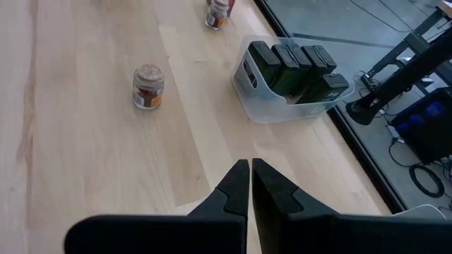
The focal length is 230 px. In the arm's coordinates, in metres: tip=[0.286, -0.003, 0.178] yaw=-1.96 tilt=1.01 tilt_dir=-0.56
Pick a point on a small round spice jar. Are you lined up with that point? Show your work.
Small round spice jar: at (148, 75)
Going straight down, the gripper lands at: (191, 240)
Error right in the image ≈ -0.084 m
Error up in the image ≈ 0.181 m
Image right, in the arm's axes = (cos(yaw), sin(yaw)) = (cos(-1.96), sin(-1.96)) = (-0.379, -0.925)
Image up, in the arm's axes = (-sin(yaw), cos(yaw)) = (0.925, -0.379)
Move = error right * image right + error up * image up = -0.084 * (-0.379, -0.925) + 0.181 * (0.925, -0.379) = (0.199, 0.009) m
Target = tip + move = (0.286, -0.003) + (0.199, 0.009) = (0.485, 0.006) m
Length of the move = sqrt(0.199^2 + 0.009^2) = 0.199 m
Lined up (within 0.02 m)? 0.199 >= 0.02, so no
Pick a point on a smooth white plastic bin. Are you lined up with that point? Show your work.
Smooth white plastic bin: at (269, 109)
Going straight down, the gripper lands at: (191, 240)
Error right in the image ≈ 0.098 m
Error up in the image ≈ 0.184 m
Image right, in the arm's axes = (cos(yaw), sin(yaw)) = (cos(-1.96), sin(-1.96)) = (-0.379, -0.925)
Image up, in the arm's axes = (-sin(yaw), cos(yaw)) = (0.925, -0.379)
Move = error right * image right + error up * image up = 0.098 * (-0.379, -0.925) + 0.184 * (0.925, -0.379) = (0.133, -0.160) m
Target = tip + move = (0.286, -0.003) + (0.133, -0.160) = (0.419, -0.163) m
Length of the move = sqrt(0.133^2 + (-0.160)^2) = 0.208 m
Lined up (within 0.02 m)? 0.208 >= 0.02, so no
